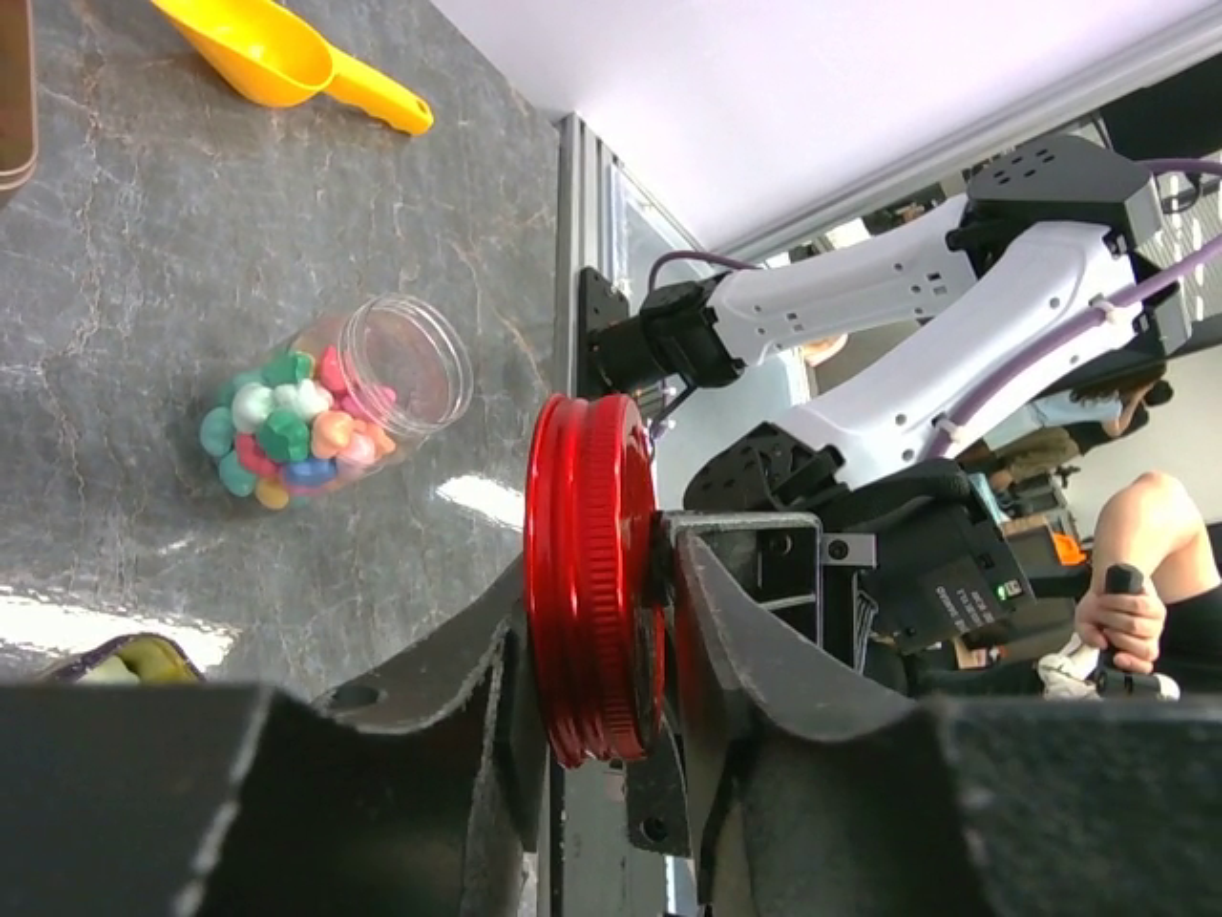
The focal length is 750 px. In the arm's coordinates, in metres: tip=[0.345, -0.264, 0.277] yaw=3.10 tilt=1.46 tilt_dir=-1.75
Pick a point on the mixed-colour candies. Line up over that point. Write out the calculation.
Mixed-colour candies: pixel (287, 425)
Going straight down, the gripper lands at: (99, 719)
Offset right in the image ≈ 0.016 m
Offset up in the image ≈ 0.120 m
Image right, in the arm's axes = (cos(yaw), sin(yaw)) = (cos(3.10), sin(3.10)) = (-0.999, 0.042)
Image up, in the arm's axes = (-sin(yaw), cos(yaw)) = (-0.042, -0.999)
Move = offset right × image right + offset up × image up = 0.016 × (-0.999, 0.042) + 0.120 × (-0.042, -0.999) = (-0.021, -0.119) m
Goal = tip + move = (0.345, -0.264) + (-0.021, -0.119) = (0.324, -0.383) m
Distance to move = √((-0.021)² + (-0.119)²) = 0.121 m
Lined up to begin with (within 0.02 m)? 0.121 ≥ 0.02, so no
